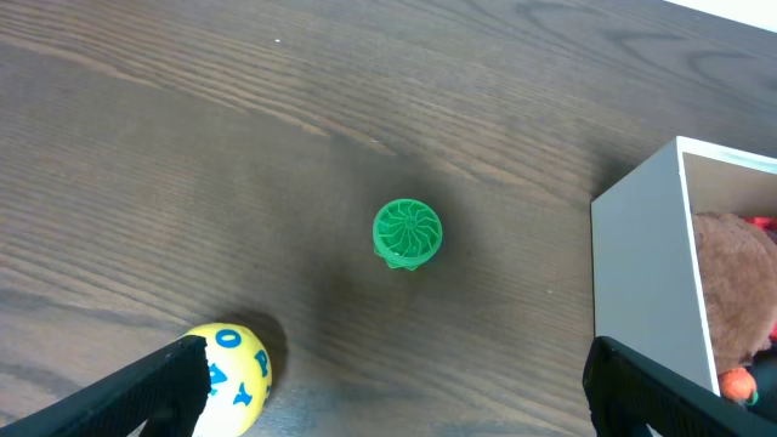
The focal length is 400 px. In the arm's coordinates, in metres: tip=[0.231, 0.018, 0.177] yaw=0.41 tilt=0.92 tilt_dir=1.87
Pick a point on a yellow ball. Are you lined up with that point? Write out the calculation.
Yellow ball: at (236, 352)
Going straight down, the gripper lands at: (350, 392)
Offset right in the image ≈ -0.066 m
Offset up in the image ≈ 0.017 m
Image right, in the arm's axes = (cos(yaw), sin(yaw)) = (cos(0.41), sin(0.41)) = (0.917, 0.399)
Image up, in the arm's axes = (-sin(yaw), cos(yaw)) = (-0.399, 0.917)
Move = offset right × image right + offset up × image up = -0.066 × (0.917, 0.399) + 0.017 × (-0.399, 0.917) = (-0.067, -0.011) m
Goal = tip + move = (0.231, 0.018) + (-0.067, -0.011) = (0.164, 0.007) m
Distance to move = √((-0.067)² + (-0.011)²) = 0.068 m
Lined up (within 0.02 m)? 0.068 ≥ 0.02, so no
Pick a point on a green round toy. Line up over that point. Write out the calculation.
Green round toy: at (406, 226)
Going straight down, the gripper lands at: (350, 392)
Offset right in the image ≈ 0.034 m
Offset up in the image ≈ 0.112 m
Image right, in the arm's axes = (cos(yaw), sin(yaw)) = (cos(0.41), sin(0.41)) = (0.917, 0.399)
Image up, in the arm's axes = (-sin(yaw), cos(yaw)) = (-0.399, 0.917)
Move = offset right × image right + offset up × image up = 0.034 × (0.917, 0.399) + 0.112 × (-0.399, 0.917) = (-0.014, 0.116) m
Goal = tip + move = (0.231, 0.018) + (-0.014, 0.116) = (0.217, 0.134) m
Distance to move = √((-0.014)² + 0.116²) = 0.117 m
Lined up to begin with (within 0.02 m)? 0.117 ≥ 0.02, so no
